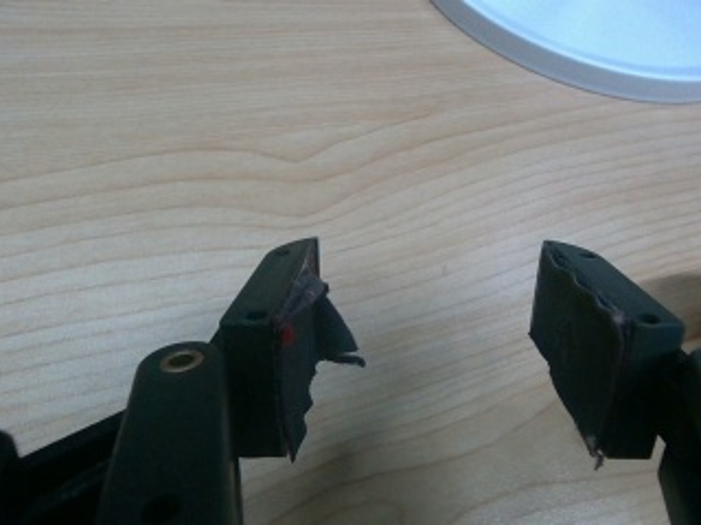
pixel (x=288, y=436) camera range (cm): 7.8
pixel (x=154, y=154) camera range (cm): 17.3
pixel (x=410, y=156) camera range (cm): 18.2
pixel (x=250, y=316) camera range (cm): 7.7
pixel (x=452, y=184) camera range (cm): 17.6
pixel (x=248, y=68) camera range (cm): 20.2
